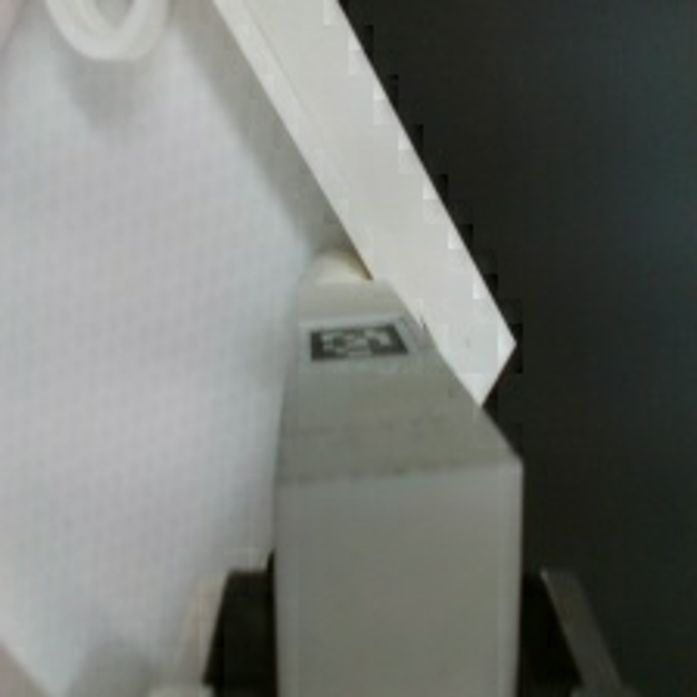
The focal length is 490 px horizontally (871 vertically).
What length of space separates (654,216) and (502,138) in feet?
0.23

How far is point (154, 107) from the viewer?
0.582 feet

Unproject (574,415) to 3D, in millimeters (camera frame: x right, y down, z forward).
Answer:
(96, 18, 215)

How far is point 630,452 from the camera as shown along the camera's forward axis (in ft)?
0.72

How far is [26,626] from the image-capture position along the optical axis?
20.6cm

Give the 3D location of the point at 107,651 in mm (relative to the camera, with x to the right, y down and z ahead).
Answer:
(-105, 74, 211)

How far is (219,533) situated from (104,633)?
0.180 ft

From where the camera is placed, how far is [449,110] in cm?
18.9

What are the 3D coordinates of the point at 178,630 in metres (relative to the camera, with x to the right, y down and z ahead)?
(-0.075, 0.069, 0.212)

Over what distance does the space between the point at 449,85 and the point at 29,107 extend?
5.97 inches

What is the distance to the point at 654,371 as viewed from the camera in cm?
21.5

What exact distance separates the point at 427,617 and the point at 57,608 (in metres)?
0.20

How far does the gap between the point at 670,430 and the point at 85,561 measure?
0.26 m

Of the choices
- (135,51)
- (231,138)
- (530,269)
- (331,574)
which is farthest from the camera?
(530,269)

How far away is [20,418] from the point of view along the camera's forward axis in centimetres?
19.1

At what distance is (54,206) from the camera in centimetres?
18.0

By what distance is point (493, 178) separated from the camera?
0.20 meters

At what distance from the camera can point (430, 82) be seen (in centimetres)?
18.6

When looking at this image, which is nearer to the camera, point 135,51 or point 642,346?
point 135,51

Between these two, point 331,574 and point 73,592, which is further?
point 73,592

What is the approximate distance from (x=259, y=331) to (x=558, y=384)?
0.13 metres

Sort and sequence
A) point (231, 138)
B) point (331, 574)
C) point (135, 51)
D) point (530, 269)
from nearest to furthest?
point (331, 574) < point (135, 51) < point (231, 138) < point (530, 269)
